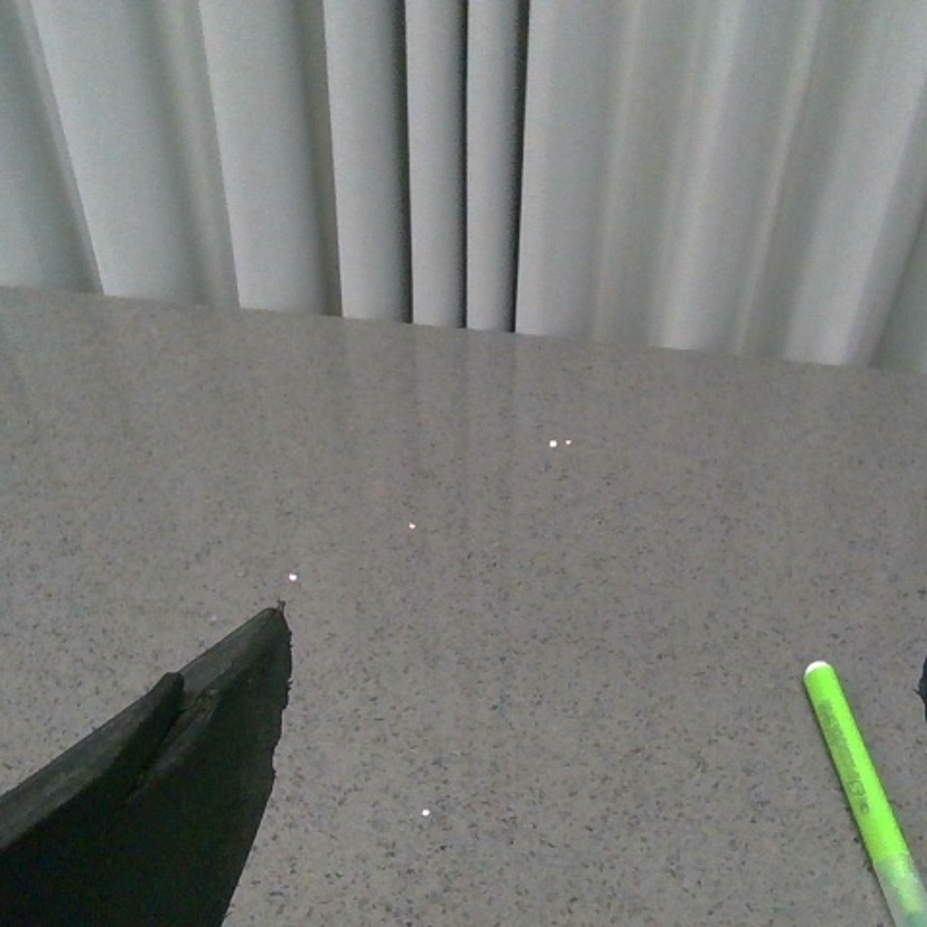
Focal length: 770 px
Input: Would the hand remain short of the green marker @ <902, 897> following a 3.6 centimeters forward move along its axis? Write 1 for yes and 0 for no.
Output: 1
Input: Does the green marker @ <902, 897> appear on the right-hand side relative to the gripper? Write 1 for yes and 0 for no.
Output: 1
